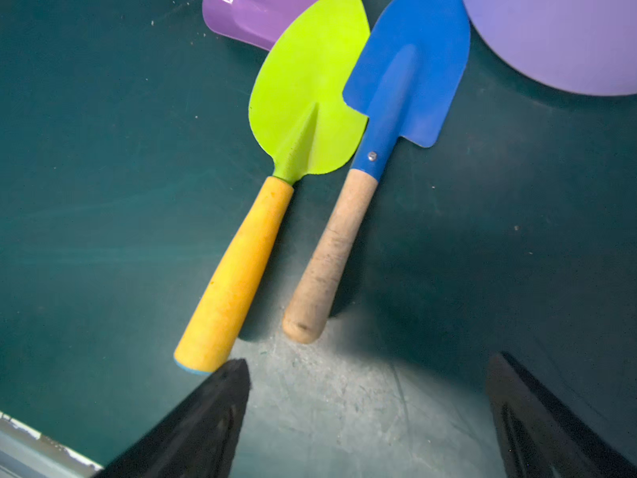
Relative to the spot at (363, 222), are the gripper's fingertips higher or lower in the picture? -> lower
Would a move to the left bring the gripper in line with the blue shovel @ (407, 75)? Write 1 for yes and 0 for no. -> 0
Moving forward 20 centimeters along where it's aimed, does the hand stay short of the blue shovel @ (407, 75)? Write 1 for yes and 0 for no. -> 0
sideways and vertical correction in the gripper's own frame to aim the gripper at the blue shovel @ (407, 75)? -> right by 2.6 centimeters / up by 9.3 centimeters
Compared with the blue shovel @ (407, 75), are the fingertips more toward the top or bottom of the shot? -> bottom
